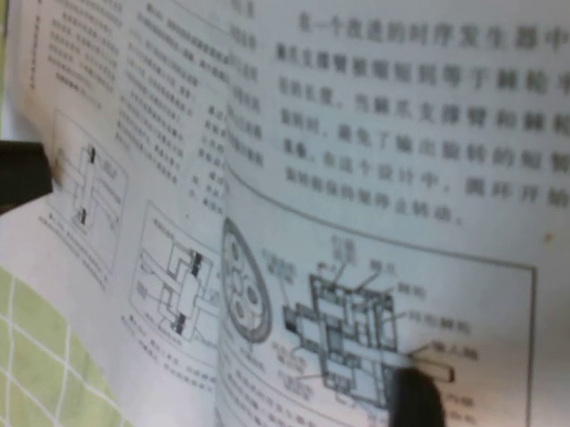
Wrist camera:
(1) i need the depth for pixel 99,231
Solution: 10.9 inches
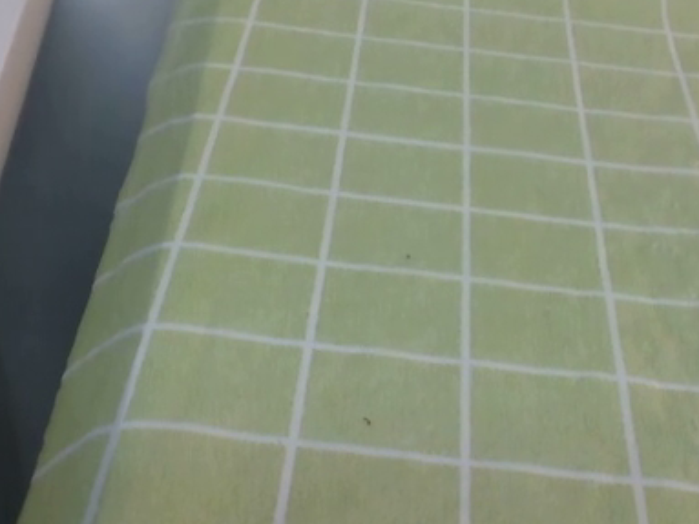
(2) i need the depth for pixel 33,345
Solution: 29.1 inches
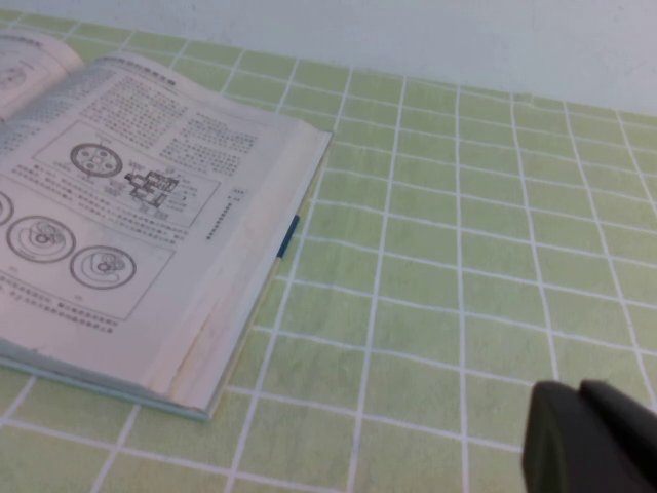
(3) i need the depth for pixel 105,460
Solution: 9.6 inches
